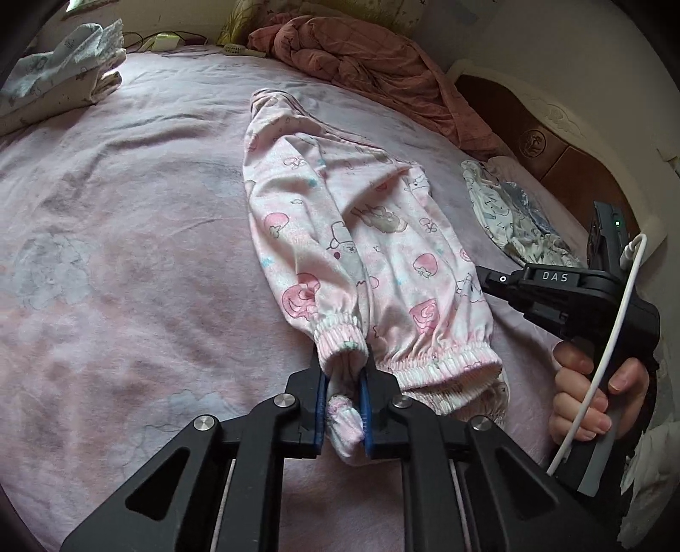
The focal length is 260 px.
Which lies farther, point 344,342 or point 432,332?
point 432,332

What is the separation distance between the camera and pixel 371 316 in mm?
134

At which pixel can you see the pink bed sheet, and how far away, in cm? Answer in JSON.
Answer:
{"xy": [127, 254], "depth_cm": 11.7}

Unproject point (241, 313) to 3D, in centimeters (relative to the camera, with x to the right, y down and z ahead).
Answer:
(-5.0, 1.5, 12.8)

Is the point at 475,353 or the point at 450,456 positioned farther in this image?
the point at 475,353

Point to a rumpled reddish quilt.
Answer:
(361, 55)

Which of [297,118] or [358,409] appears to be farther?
[297,118]

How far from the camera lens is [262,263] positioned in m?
0.143

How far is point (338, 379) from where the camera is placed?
0.100 m

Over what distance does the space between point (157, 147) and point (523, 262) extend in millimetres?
484

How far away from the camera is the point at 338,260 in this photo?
14.1 cm

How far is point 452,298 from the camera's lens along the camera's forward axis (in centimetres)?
16.2

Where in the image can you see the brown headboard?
[552,156]

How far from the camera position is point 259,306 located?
135 millimetres

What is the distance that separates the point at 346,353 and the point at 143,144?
0.877 ft

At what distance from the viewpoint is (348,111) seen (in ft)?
1.576

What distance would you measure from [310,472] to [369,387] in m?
0.051

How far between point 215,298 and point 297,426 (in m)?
0.084

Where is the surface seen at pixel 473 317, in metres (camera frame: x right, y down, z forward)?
(0.089, 0.022, 0.155)

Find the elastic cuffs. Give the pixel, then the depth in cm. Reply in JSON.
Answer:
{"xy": [340, 339], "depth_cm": 10.0}

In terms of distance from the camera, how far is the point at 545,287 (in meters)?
0.142
